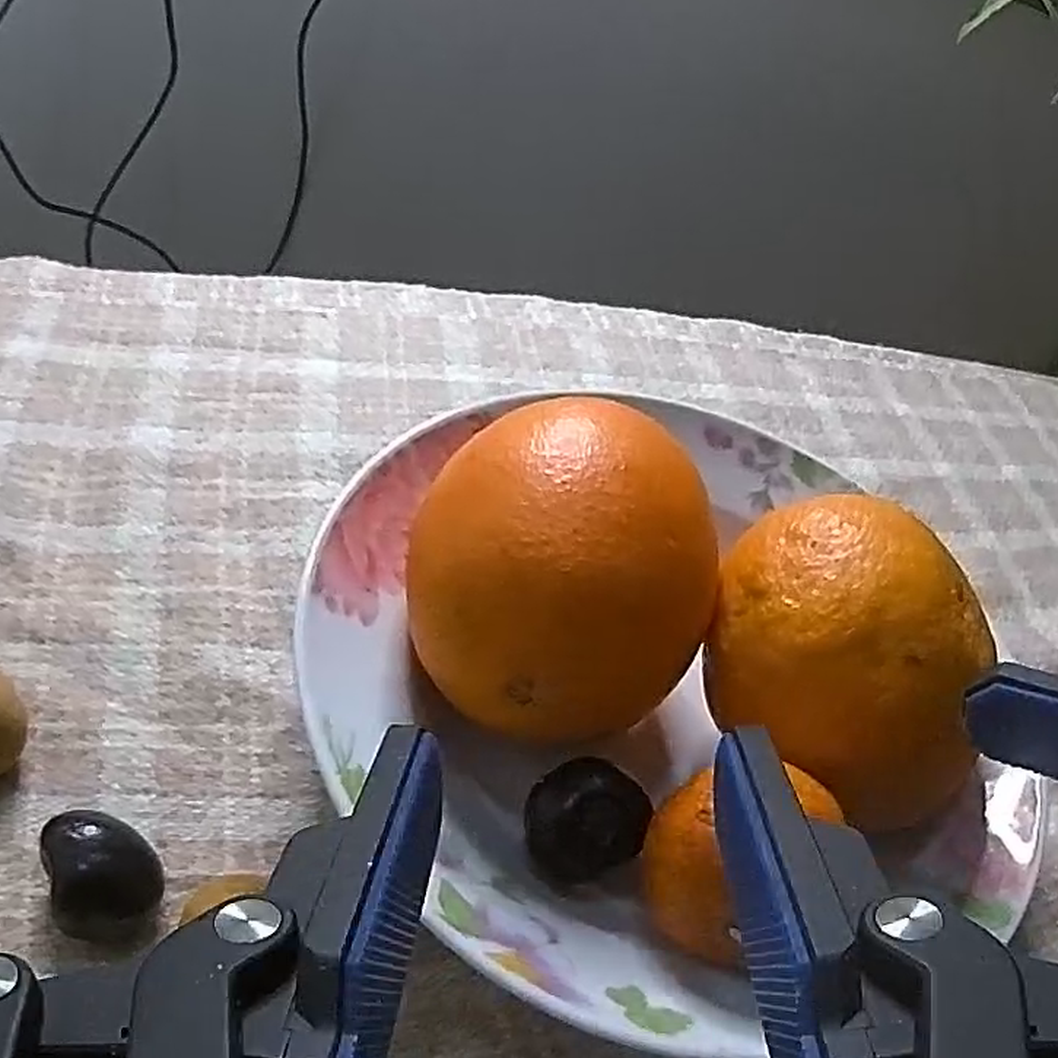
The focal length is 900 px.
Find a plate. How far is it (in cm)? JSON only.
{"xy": [582, 955], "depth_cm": 14.3}
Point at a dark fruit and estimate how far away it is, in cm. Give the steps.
Position in the image: (582, 816)
Edge pixels: (527, 845), (643, 790)
Span in pixels = sqrt((643 - 527)^2 + (845 - 790)^2) = 128 px
Real span: about 2.4 cm
Distance = focal length * real span / span in pixels = 900 * 2.4 / 128 = 16.9 cm
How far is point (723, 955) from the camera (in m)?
0.146
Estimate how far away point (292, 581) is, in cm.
21.3
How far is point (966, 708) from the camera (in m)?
0.141
